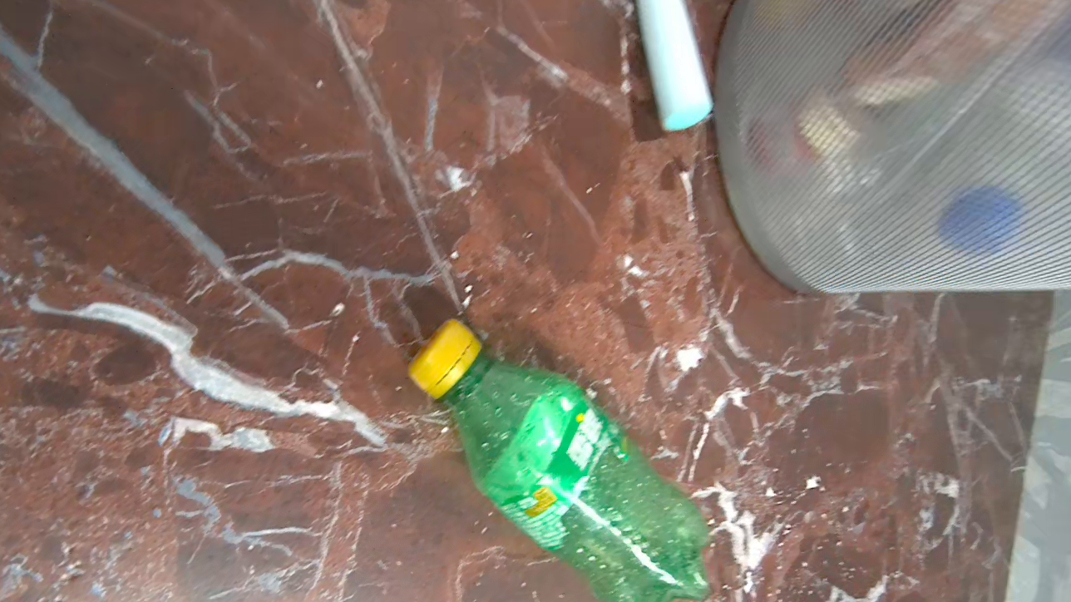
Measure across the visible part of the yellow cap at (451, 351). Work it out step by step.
Real span ≈ 3.0 cm
Edge pixels: (420, 387), (470, 330)
Apparent span = √((470 - 420)² + (387 - 330)²) = 76 px
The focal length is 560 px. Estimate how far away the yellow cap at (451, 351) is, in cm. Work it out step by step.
Depth = focal length · real span / apparent span = 560 · 3.0 / 76 = 22.1 cm
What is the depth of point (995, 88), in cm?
23.9
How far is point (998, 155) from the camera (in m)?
0.25
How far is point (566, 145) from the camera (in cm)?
28.9
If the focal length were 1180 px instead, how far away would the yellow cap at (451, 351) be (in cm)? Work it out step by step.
Depth = focal length · real span / apparent span = 1180 · 3.0 / 76 = 46.6 cm
